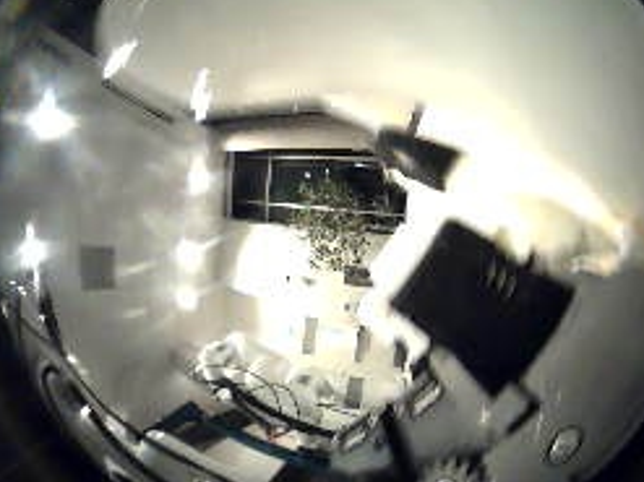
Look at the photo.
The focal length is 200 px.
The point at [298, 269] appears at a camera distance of 3.62 metres.
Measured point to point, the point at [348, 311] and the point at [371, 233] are 1.43 metres apart.
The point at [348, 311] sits 3.41 metres from the camera.
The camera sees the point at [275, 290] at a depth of 3.70 metres.
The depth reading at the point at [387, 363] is 3.28 metres.
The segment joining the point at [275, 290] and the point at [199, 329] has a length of 1.79 metres.
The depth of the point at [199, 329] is 3.51 metres.
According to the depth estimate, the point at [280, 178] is 3.87 metres from the camera.
